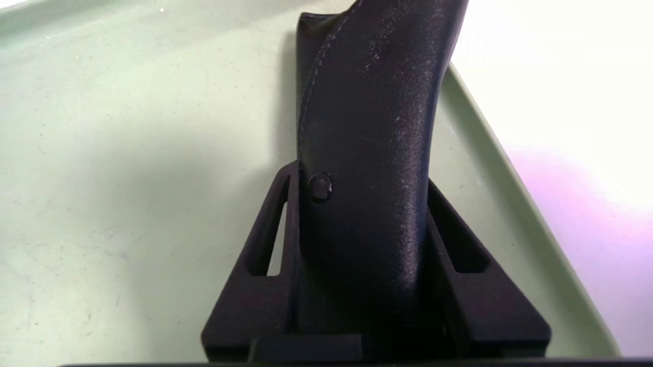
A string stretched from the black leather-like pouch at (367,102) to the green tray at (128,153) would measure 11.2 cm.
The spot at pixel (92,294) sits 13.6 cm from the camera.
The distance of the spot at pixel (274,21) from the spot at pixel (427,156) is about 10.9 cm.
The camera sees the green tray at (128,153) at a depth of 15.0 cm.
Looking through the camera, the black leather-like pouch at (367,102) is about 12.0 cm away.
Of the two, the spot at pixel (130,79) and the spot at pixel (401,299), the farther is the spot at pixel (130,79).
